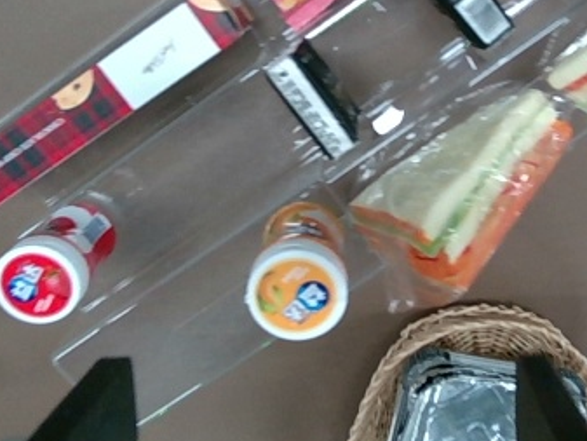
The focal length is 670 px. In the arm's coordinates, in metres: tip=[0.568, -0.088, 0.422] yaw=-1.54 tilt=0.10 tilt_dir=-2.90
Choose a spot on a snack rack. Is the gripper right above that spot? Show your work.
Snack rack: pixel (384, 88)
Spot straight below the gripper: (350, 111)
Error right in the picture ≈ 0.027 m
Error up in the picture ≈ -0.003 m
Picture right, in the arm's axes = (cos(yaw), sin(yaw)) = (cos(-1.54), sin(-1.54)) = (0.031, -1.000)
Picture up, in the arm's axes = (-sin(yaw), cos(yaw)) = (1.000, 0.031)
Move = error right × picture right + error up × picture up = 0.027 × (0.031, -1.000) + (-0.003) × (1.000, 0.031) = (-0.002, -0.027) m
Target = tip + move = (0.568, -0.088) + (-0.002, -0.027) = (0.566, -0.115) m
Distance to move = √((-0.002)² + (-0.027)²) = 0.027 m
Lined up (within 0.02 m)? 0.027 ≥ 0.02, so no
